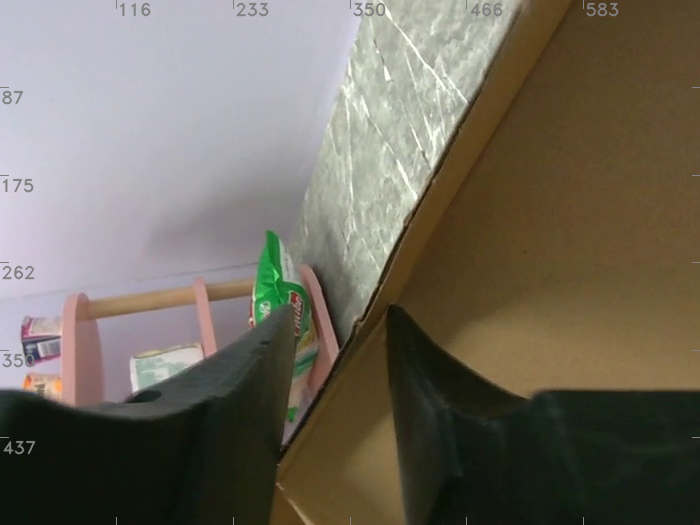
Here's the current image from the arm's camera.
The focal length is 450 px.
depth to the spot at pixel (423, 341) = 11 cm.
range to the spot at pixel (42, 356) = 63 cm.
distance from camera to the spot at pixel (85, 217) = 66 cm.
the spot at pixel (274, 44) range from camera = 50 cm.
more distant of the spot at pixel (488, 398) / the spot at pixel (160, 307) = The spot at pixel (160, 307).
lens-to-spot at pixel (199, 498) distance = 6 cm.
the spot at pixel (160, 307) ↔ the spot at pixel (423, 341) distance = 66 cm.
